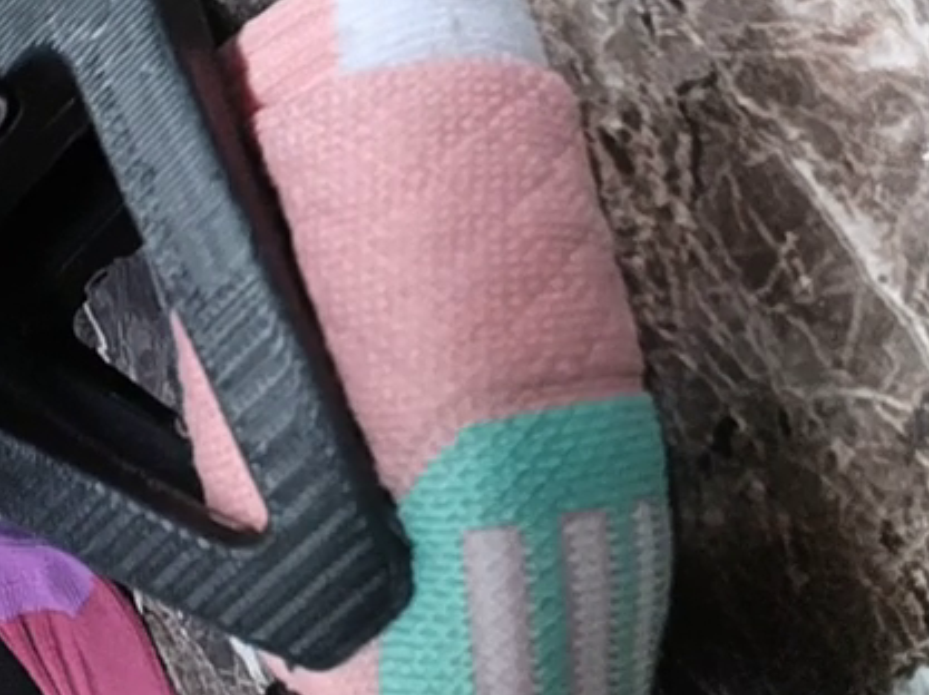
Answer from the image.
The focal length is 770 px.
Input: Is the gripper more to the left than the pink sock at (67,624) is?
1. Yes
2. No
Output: 2. No
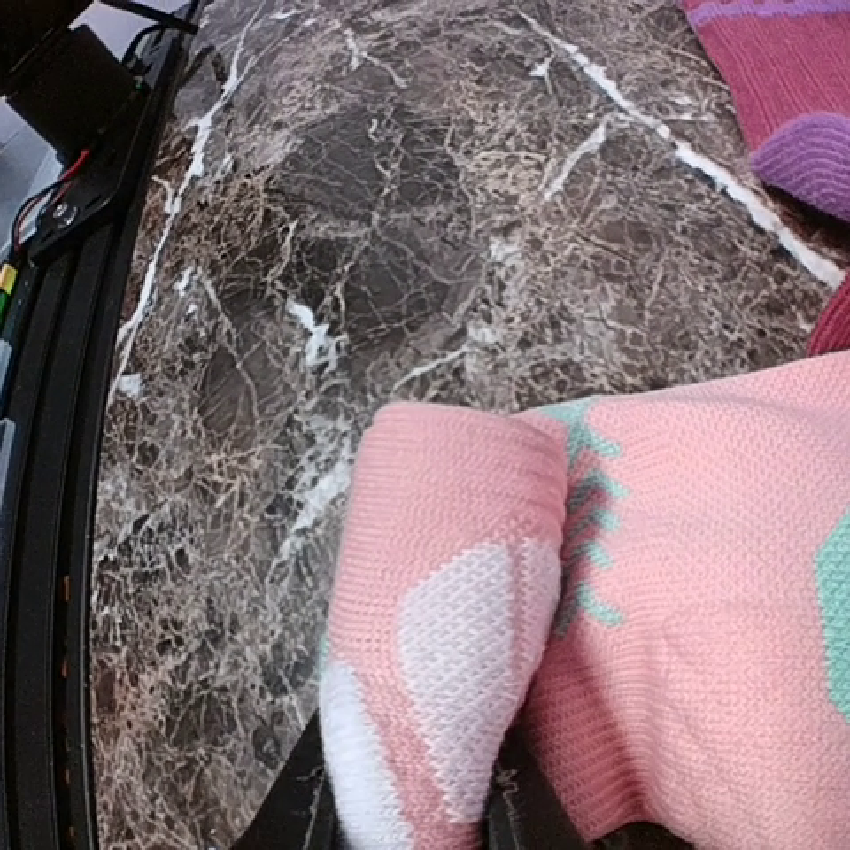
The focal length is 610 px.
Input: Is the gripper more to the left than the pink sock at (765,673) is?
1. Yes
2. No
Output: 1. Yes
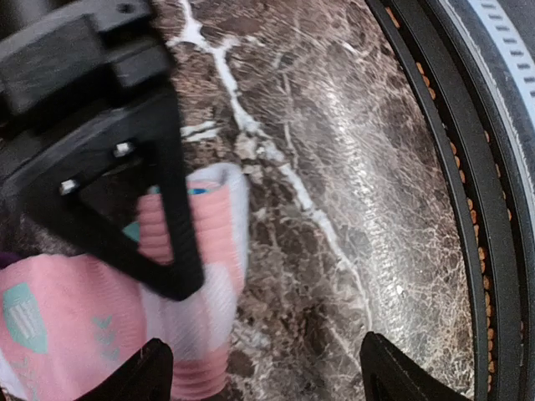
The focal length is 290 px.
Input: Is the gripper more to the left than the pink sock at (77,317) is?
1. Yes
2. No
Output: 2. No
